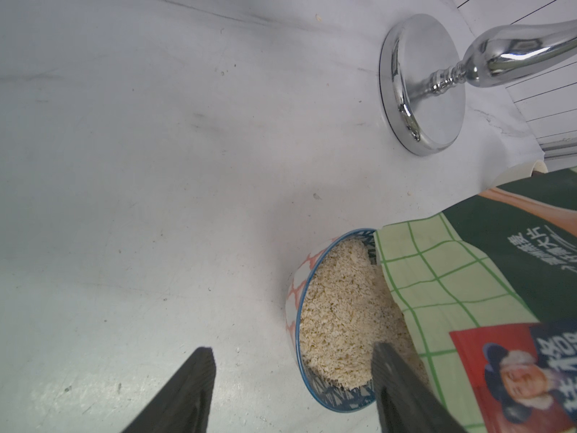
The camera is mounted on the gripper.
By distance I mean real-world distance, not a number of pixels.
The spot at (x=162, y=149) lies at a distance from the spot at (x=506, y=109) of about 60.2 cm.
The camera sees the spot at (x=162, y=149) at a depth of 15.3 cm.
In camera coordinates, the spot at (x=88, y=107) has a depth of 13.2 cm.
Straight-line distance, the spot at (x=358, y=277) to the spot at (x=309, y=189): 8.1 cm.
